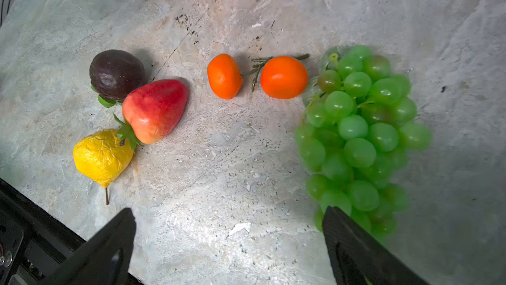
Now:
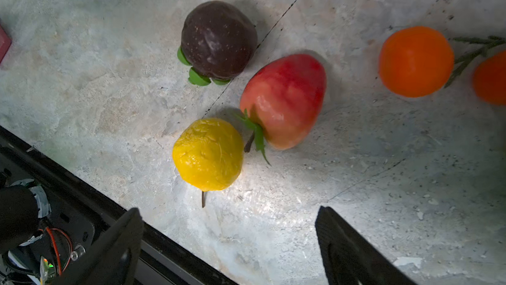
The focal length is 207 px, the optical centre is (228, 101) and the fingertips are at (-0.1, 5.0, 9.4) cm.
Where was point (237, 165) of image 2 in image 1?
[115, 156]
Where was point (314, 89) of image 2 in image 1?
[163, 98]
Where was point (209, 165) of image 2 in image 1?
[93, 156]
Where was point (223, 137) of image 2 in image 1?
[109, 137]
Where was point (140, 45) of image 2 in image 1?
[81, 85]
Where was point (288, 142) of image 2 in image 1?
[150, 138]
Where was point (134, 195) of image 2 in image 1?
[60, 203]
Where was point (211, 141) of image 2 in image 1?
[97, 139]
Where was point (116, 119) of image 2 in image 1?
[57, 142]
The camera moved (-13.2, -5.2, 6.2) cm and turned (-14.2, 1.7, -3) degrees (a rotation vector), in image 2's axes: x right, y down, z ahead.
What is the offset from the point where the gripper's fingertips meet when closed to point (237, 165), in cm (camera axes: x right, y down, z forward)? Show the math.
In image 1: (115, 156)
Lens distortion: small
Corrected for the turn = (115, 156) rotated by (14.2, -1.7, 3) degrees = (109, 98)
Disparity in x = 109 - 237 = -128 px
Pixels from centre = 109 - 228 = -119 px
Depth = (focal length × move right - pixels from centre × move ahead) / disparity = (207 × (-13.2) - (-119) × 6.2) / (-128) = (-2732.4 - (-737.8)) / (-128) = -1994.6 / (-128) = 15.6 cm
Right of the camera ≈ 0.7 cm
Down from the camera ≈ 4.6 cm
Offset = (right, down, depth) - fingertips = (0.7, 4.6, 15.6) - (-0.1, 5.0, 9.4) = (0.8, -0.4, 6.2) cm
If I closed now, would that point be between the fingertips? no
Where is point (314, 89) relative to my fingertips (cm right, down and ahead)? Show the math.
In image 1: (163, 98)
Lens distortion: small
Corrected for the turn = (163, 98) rotated by (14.2, -1.7, 3) degrees = (155, 41)
Disparity in x = 155 - 314 = -159 px
Pixels from centre = 155 - 228 = -73 px
Depth = (focal length × move right - pixels from centre × move ahead) / disparity = (207 × (-13.2) - (-73) × 6.2) / (-159) = (-2732.4 - (-452.6)) / (-159) = -2279.8 / (-159) = 14.3 cm
Right of the camera = (x - centre x) × depth / focal length = (314 - 228) × 14.3 / 207 = 5.9 cm
Down from the camera = (y - centre y) × depth / focal length = (89 - 101) × 14.3 / 207 = -0.8 cm
Offset = (right, down, depth) - fingertips = (5.9, -0.8, 14.3) - (-0.1, 5.0, 9.4) = (6.0, -5.8, 4.9) cm
If I closed now, would that point be between the fingertips? no
